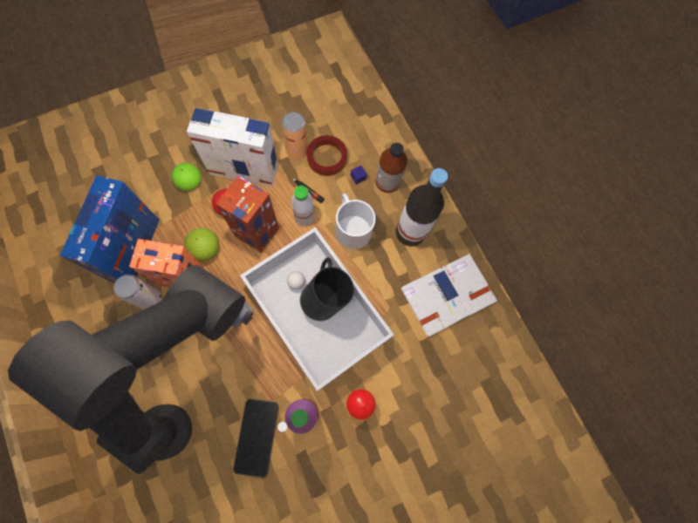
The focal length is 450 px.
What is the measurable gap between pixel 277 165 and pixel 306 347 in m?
0.459

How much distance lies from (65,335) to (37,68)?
7.878 feet

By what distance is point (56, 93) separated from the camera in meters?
2.207

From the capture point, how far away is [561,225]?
2.130 metres

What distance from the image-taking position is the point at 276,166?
3.671 feet

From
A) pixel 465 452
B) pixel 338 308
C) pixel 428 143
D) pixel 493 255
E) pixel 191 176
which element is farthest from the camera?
pixel 428 143

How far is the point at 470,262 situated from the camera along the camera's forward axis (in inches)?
42.81

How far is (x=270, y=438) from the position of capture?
95.7 centimetres

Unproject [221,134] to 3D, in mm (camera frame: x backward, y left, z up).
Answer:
(-948, 271, 269)

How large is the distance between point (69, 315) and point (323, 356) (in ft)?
1.922

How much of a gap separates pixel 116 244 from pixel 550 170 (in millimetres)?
2001

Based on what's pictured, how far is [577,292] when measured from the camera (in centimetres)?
203.8

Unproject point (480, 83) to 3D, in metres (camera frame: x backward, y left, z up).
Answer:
(-2.339, -0.686, 0.932)

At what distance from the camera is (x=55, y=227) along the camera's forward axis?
1077 mm

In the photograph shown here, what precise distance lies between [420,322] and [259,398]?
404mm

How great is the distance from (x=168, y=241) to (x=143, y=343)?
1.904 feet

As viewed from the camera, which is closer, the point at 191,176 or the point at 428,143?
the point at 191,176

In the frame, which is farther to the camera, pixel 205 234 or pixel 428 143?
pixel 428 143

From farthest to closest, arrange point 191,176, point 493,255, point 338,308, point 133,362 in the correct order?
point 493,255
point 191,176
point 338,308
point 133,362

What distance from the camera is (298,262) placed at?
1.075 meters

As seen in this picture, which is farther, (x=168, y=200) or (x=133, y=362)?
(x=168, y=200)

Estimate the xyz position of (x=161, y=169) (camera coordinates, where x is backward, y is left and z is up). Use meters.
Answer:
(-1.133, 0.473, 0.233)

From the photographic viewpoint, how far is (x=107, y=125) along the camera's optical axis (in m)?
1.160
